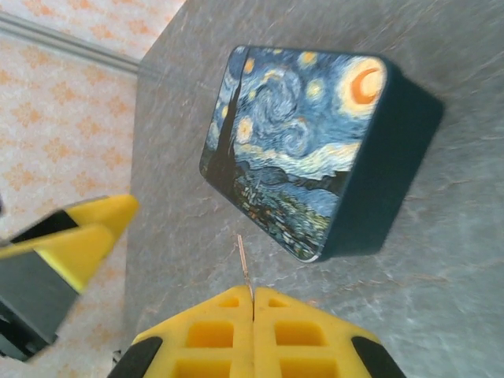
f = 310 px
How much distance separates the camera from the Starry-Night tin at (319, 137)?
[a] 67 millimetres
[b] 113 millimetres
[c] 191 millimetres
c
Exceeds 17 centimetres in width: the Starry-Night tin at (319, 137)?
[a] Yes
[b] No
b
